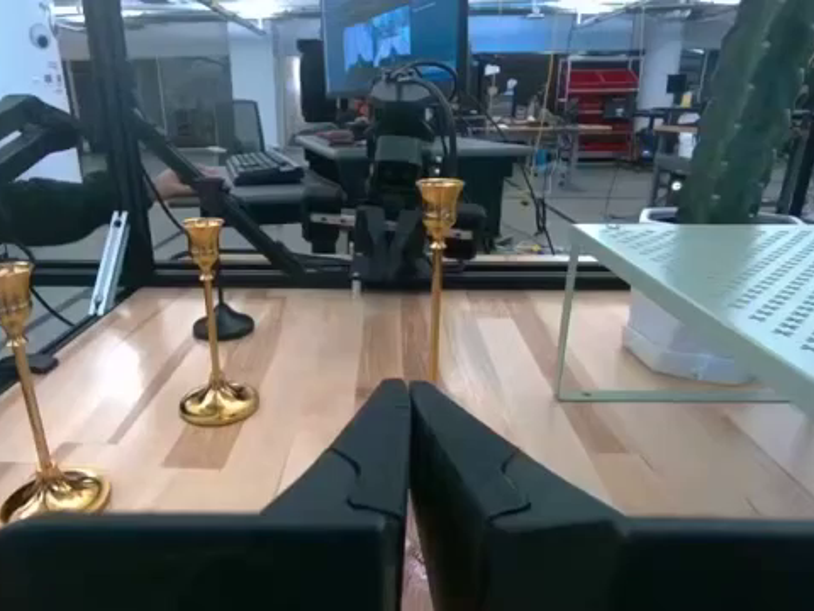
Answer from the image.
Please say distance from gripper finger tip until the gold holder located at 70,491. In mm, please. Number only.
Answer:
333
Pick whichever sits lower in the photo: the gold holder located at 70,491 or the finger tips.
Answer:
the gold holder located at 70,491
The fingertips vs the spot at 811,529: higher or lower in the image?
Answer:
higher
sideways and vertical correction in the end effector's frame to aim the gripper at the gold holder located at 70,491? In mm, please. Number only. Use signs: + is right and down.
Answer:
-197, 181
